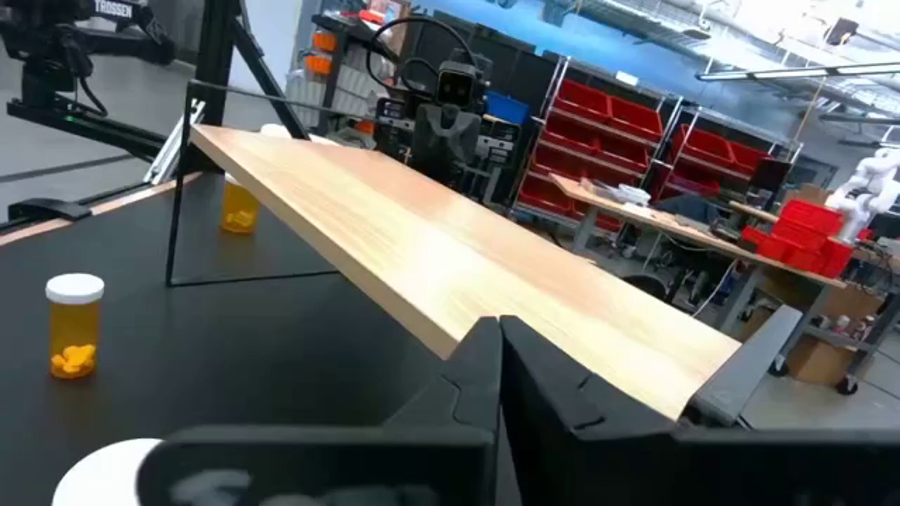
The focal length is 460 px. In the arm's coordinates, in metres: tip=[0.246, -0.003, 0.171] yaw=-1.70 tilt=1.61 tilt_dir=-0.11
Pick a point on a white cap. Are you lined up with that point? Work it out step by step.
White cap: pixel (73, 288)
Where the gripper would land if lowered vertically: below the picture
Gap right in the picture ~ -0.208 m
Gap up in the picture ~ 0.147 m
Picture right, in the arm's axes = (cos(yaw), sin(yaw)) = (cos(-1.70), sin(-1.70)) = (-0.129, -0.992)
Picture up, in the arm's axes = (-sin(yaw), cos(yaw)) = (0.992, -0.129)
Move = gap right * picture right + gap up * picture up = -0.208 * (-0.129, -0.992) + 0.147 * (0.992, -0.129) = (0.173, 0.187) m
Goal = tip + move = (0.246, -0.003) + (0.173, 0.187) = (0.419, 0.184) m
Length of the move = sqrt(0.173**2 + 0.187**2) = 0.255 m
Lined up (within 0.02 m)? 0.255 >= 0.02, so no
